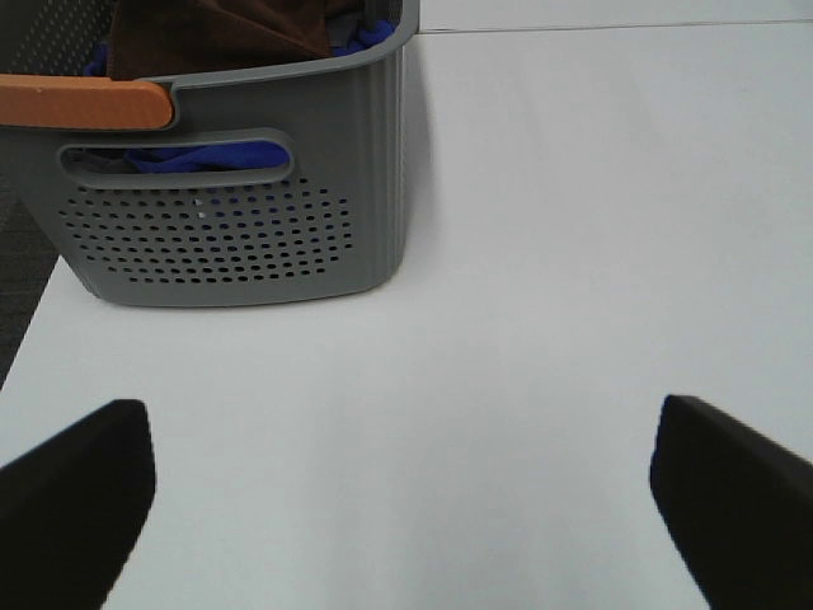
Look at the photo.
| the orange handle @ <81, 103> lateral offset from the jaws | 0.146 metres to the left |
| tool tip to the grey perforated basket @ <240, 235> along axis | 0.265 metres |
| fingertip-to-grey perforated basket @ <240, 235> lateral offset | 0.095 metres to the left |
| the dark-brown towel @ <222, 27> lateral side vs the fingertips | left |
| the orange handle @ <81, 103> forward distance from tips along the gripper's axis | 0.202 metres |
